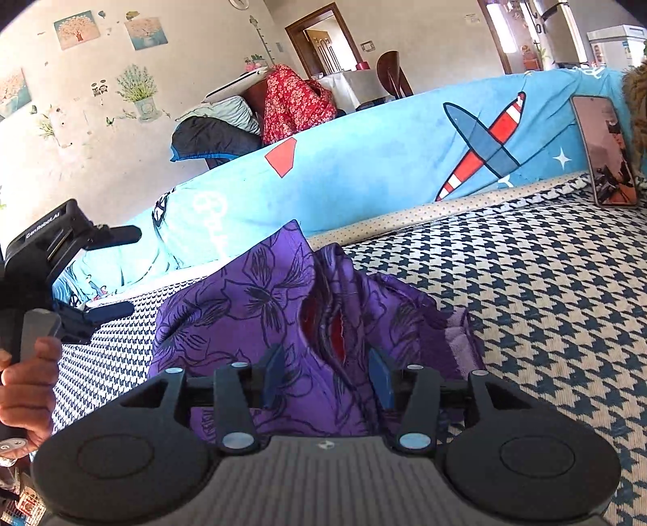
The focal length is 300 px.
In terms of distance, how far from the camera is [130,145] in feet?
4.632

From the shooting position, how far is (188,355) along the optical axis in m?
0.261

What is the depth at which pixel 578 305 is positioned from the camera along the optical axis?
178 millimetres

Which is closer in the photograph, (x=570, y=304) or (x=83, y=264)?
(x=570, y=304)

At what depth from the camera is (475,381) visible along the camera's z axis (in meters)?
0.079

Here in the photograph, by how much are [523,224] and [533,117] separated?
0.544ft

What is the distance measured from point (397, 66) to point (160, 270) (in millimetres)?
1928

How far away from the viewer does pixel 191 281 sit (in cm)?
56.7

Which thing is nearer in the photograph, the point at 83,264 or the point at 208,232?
the point at 208,232

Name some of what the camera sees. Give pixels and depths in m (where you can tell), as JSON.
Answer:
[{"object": "phone", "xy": [606, 154]}, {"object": "blue-and-white houndstooth cover", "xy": [546, 290], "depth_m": 0.206}]

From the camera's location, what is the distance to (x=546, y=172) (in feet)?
1.023

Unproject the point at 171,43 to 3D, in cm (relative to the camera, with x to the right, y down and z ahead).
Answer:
(-114.9, -176.1, 148.6)

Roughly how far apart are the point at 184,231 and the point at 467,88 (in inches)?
22.65

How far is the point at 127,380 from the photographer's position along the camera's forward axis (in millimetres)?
387

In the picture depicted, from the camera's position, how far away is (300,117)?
124.6 cm

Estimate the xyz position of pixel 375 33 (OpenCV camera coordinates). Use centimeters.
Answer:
(61.9, -312.1, 280.7)

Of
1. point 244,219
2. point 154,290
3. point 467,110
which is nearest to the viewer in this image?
point 467,110

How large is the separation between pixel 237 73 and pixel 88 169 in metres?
1.513
